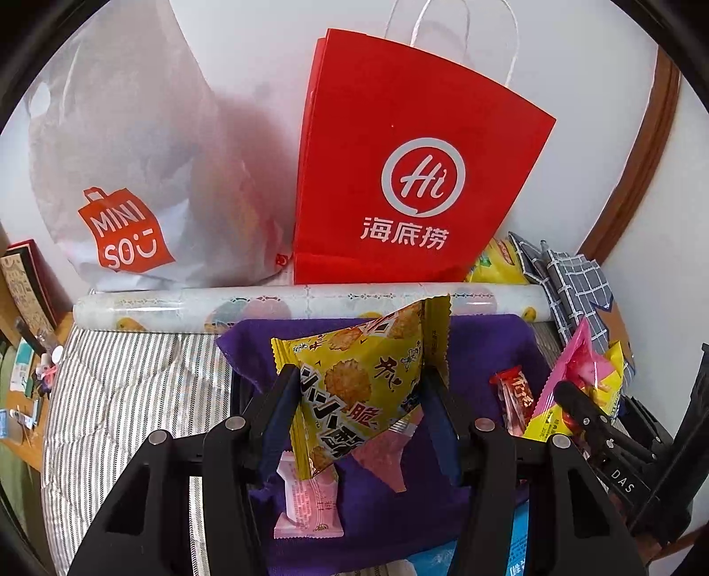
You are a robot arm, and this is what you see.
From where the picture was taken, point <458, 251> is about 12.0 in away.
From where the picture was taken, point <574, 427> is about 5.6 in away.
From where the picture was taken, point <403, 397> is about 4.2 in away.
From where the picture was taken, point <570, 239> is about 19.7 in away.
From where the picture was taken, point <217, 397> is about 8.3 in away.
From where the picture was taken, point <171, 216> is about 6.7 in away.
